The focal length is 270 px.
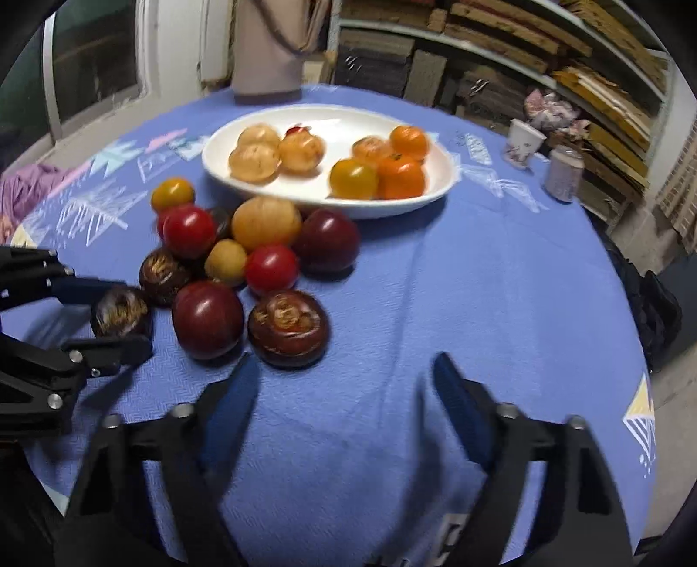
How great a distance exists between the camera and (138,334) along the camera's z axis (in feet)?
0.371

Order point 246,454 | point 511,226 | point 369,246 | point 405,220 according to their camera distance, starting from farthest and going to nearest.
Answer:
point 511,226 → point 405,220 → point 369,246 → point 246,454

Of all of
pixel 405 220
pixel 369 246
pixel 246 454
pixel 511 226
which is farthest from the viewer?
pixel 511 226

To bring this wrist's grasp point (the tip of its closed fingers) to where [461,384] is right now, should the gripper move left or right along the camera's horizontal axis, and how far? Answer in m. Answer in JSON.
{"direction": "right", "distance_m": 0.042}

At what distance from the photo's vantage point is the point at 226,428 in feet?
0.254

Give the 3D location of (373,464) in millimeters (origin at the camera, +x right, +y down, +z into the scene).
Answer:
(13, 81, 103)

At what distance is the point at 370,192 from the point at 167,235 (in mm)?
142

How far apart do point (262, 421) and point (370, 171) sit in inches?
6.96

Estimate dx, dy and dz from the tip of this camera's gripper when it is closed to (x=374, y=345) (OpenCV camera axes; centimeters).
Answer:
(1.5, -0.4, 1.4)

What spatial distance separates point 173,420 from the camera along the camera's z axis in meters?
0.063

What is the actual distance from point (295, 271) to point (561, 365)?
0.650 feet

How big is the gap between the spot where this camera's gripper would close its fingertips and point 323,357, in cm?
1.4

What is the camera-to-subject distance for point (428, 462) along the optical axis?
104 millimetres

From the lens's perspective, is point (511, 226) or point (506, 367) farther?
point (511, 226)

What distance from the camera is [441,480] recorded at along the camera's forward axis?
9.8 cm

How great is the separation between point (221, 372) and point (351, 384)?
68mm

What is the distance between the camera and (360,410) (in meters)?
0.120

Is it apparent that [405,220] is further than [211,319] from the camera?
Yes

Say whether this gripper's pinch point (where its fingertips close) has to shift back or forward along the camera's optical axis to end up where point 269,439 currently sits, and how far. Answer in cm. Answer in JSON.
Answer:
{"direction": "back", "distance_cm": 2.4}

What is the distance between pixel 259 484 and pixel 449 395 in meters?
0.091

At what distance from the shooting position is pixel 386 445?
109 millimetres

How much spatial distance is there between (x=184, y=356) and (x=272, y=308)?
0.060 meters

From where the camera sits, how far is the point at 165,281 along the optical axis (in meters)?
0.131

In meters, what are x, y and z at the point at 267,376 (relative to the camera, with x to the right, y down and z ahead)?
(-0.039, 0.045, 0.126)

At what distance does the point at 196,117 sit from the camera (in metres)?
0.386

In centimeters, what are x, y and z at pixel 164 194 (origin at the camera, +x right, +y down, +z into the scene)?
(-14.2, -7.3, 16.7)

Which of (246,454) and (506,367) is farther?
(506,367)
